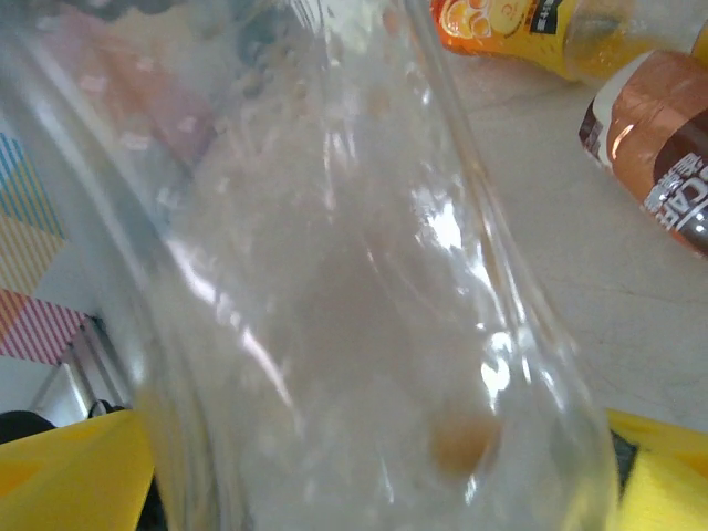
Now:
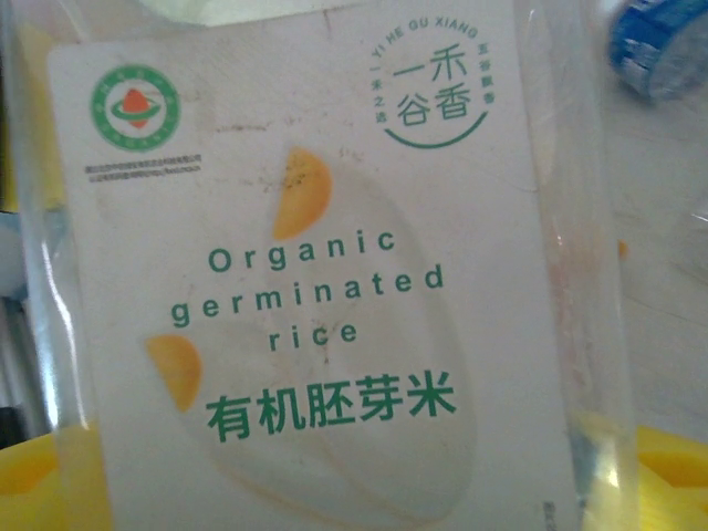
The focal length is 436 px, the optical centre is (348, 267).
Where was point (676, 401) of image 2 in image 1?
out of view
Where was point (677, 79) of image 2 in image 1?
out of view
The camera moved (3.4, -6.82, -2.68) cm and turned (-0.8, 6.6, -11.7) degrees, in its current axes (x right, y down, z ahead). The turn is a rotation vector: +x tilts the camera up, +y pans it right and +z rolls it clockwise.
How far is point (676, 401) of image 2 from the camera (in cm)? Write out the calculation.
Same point in image 1: out of view, so can't triangulate
Depth by eye ~ 23.2 cm
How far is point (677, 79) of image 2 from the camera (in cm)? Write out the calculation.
Same point in image 1: out of view, so can't triangulate
Depth by eye ~ 29.8 cm
